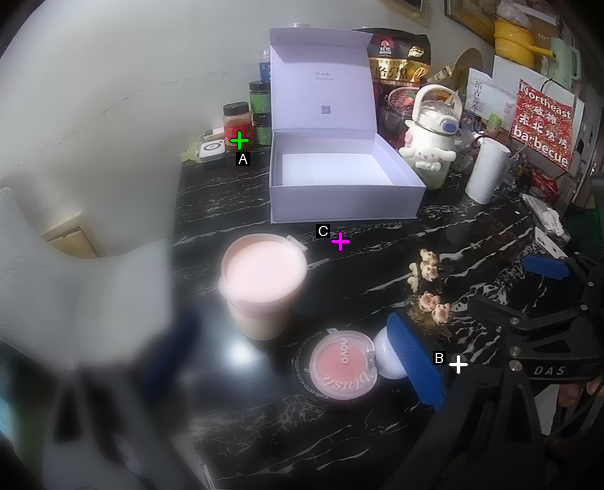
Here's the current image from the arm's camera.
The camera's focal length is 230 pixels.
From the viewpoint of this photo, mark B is 0.06 m away.
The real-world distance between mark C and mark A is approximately 0.34 m.
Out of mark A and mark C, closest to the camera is mark C.
